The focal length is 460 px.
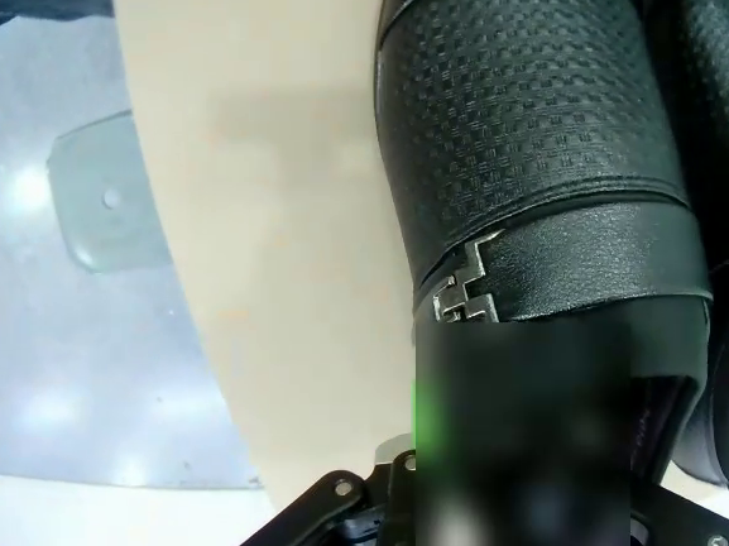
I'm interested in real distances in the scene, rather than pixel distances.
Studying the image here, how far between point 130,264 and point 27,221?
2.561 ft

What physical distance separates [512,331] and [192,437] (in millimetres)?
1577

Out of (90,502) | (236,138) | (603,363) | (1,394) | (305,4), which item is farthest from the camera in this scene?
(90,502)

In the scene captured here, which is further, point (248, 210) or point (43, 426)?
point (43, 426)

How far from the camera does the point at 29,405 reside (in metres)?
1.448

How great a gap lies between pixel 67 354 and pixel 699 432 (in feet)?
5.481

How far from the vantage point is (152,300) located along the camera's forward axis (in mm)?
1235

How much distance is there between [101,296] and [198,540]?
3.808 feet

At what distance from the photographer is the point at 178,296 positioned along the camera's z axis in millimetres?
1228

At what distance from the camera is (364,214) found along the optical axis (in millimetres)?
186

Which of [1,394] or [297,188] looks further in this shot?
[1,394]

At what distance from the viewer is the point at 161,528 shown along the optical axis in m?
1.650

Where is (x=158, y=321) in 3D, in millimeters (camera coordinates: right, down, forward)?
(-610, 140, 1262)

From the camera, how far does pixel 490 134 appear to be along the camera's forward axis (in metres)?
0.111

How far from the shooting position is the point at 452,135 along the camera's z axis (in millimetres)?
118

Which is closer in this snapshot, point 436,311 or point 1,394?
point 436,311

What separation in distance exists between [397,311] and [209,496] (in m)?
1.684

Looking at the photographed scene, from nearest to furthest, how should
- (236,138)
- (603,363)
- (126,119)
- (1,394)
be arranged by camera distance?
(603,363) → (236,138) → (126,119) → (1,394)

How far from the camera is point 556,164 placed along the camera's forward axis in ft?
0.337

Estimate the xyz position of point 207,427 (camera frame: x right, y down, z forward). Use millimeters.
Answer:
(-525, 511, 1412)

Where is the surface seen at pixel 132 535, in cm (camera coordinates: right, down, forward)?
(-108.9, 120.3, 169.4)

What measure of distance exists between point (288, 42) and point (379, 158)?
5.9 centimetres

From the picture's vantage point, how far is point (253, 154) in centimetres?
17.8
